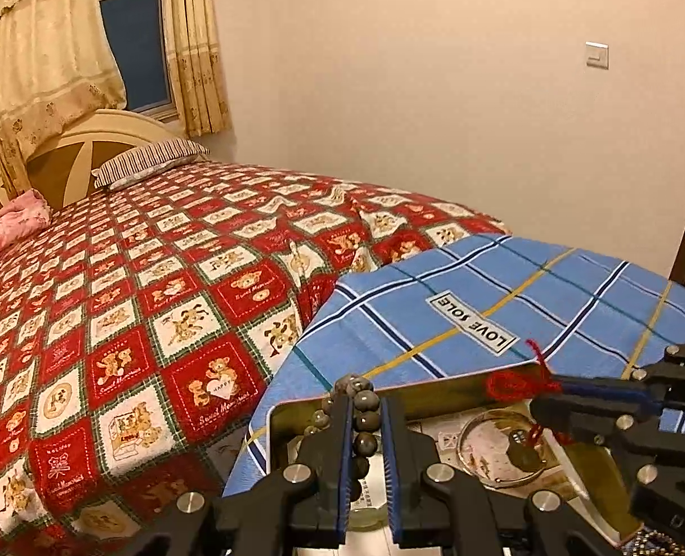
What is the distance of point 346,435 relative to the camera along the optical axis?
0.091m

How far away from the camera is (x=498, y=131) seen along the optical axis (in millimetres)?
1244

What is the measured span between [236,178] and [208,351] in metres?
0.857

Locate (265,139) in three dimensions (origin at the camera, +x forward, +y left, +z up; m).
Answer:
(2.312, 0.559, 0.999)

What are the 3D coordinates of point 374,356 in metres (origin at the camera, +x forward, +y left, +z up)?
(0.291, -0.028, -0.067)

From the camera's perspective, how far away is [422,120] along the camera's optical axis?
149.0 cm

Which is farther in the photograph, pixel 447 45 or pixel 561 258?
pixel 447 45

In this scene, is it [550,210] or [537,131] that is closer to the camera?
[537,131]

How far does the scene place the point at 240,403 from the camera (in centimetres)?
29.9

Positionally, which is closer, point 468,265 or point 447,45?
point 468,265

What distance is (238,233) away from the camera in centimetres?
59.9

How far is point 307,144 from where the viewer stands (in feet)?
7.190

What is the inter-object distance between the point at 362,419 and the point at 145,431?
25.8cm

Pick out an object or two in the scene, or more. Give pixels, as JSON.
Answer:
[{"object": "dark bead bracelet", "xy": [366, 421]}]

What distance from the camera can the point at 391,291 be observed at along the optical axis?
0.353m

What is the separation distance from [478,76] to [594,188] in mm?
647

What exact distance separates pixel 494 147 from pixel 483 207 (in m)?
0.286

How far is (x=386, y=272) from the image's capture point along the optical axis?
38.3 centimetres
